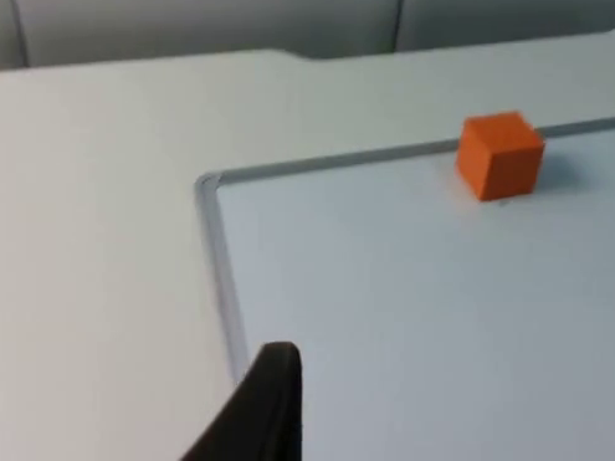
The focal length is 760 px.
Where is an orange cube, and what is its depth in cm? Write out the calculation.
Pixel: (502, 157)
Endpoints: (456, 156), (542, 156)
Size in the image = 542 - 456 = 86 px
Physical size: about 7.0 cm
Distance = focal length * physical size / size in the image = 760 * 7.0 / 86 = 61.9 cm
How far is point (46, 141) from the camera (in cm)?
67.1
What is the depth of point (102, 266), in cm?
56.3
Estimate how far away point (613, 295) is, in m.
0.560
